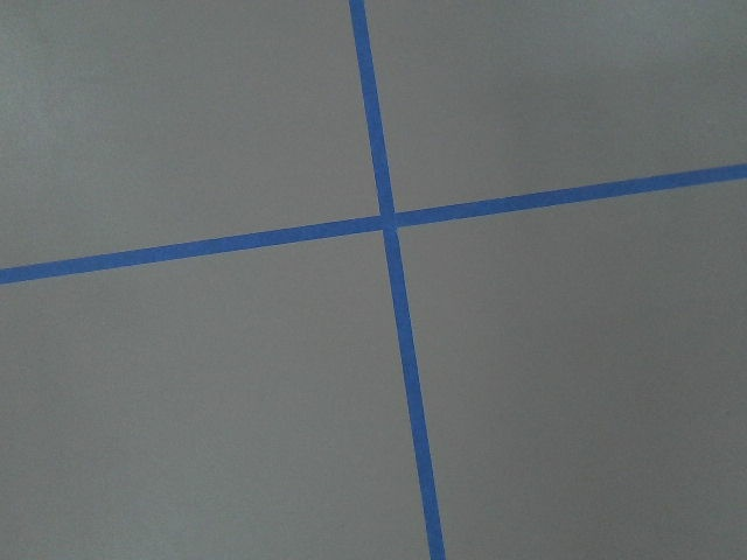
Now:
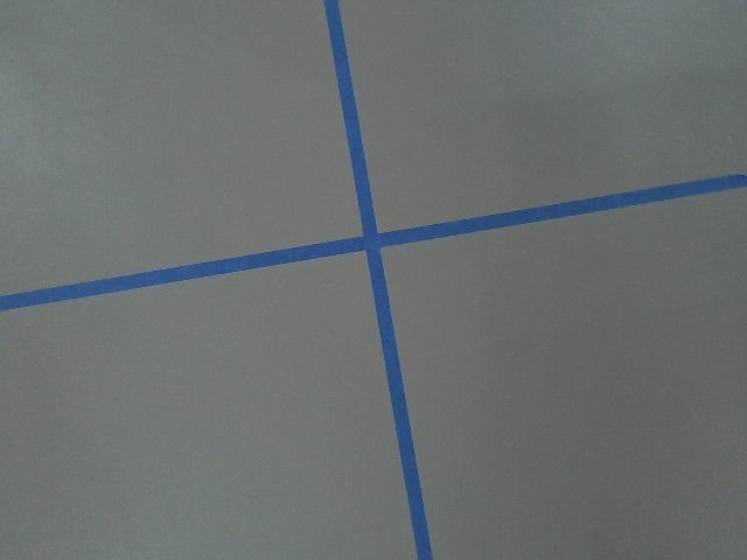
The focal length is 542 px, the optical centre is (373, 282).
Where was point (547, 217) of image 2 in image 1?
[570, 201]
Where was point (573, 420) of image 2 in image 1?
[591, 410]
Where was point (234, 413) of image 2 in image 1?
[242, 395]
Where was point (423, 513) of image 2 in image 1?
[435, 502]
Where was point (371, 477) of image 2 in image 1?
[383, 464]
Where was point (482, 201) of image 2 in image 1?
[503, 182]
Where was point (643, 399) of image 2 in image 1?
[664, 390]
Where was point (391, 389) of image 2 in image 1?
[405, 373]
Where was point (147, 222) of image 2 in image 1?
[157, 195]
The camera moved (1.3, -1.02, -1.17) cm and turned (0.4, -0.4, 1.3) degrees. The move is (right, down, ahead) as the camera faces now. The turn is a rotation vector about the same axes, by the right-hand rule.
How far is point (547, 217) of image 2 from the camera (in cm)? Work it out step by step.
Same point in image 1: (570, 201)
Lens distortion: small
Corrected for the turn = (570, 201) rotated by (-0.4, 0.4, -1.3) degrees = (572, 200)
Disparity in x = 572 - 547 = 25 px
Pixels from centre = 572 - 373 = 199 px
Depth = (focal length × move right - pixels from centre × move ahead) / disparity = (542 × 1.3 - 199 × (-1.17)) / 25 = (704.6 - (-232.83)) / 25 = 937.43 / 25 = 37.5 cm
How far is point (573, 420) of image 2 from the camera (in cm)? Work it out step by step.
Same point in image 1: (591, 410)
Lens distortion: small
Corrected for the turn = (591, 410) rotated by (-0.4, 0.4, -1.3) degrees = (599, 409)
Disparity in x = 599 - 573 = 26 px
Pixels from centre = 599 - 373 = 226 px
Depth = (focal length × move right - pixels from centre × move ahead) / disparity = (542 × 1.3 - 226 × (-1.17)) / 26 = (704.6 - (-264.42)) / 26 = 969.02 / 26 = 37.3 cm
